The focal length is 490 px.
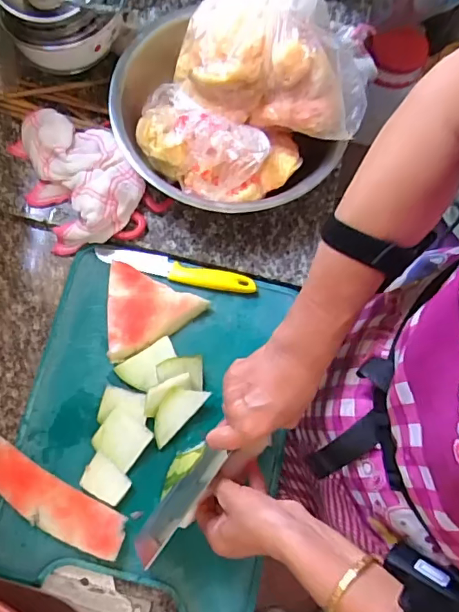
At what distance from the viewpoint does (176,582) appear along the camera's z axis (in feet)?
1.67

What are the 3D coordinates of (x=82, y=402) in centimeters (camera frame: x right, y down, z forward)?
(-17.1, 11.2, 54.9)

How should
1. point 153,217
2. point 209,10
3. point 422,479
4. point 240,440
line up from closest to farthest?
point 422,479
point 240,440
point 209,10
point 153,217

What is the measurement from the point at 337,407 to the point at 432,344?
0.15 meters

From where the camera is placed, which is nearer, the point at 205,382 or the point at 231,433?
the point at 231,433

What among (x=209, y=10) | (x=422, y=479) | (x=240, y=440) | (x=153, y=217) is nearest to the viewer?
(x=422, y=479)

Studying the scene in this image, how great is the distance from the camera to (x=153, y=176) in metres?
0.56

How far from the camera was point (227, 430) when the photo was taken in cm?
46.8

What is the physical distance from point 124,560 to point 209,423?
0.17m

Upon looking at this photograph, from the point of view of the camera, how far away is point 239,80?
0.52m

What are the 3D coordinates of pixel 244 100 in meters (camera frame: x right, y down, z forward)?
(0.012, -0.216, 0.537)

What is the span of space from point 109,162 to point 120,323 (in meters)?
0.19

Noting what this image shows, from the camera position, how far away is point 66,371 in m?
0.56

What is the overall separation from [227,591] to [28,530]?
220 mm

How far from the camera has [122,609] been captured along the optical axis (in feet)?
1.64

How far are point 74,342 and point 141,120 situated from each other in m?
0.27

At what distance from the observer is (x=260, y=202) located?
22.33 inches

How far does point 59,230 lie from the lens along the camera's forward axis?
1.928ft

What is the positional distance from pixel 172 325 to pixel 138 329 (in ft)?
0.13

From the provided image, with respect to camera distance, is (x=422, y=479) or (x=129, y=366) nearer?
(x=422, y=479)

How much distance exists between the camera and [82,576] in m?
0.50

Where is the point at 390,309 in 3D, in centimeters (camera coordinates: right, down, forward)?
(14.2, 0.4, 47.5)
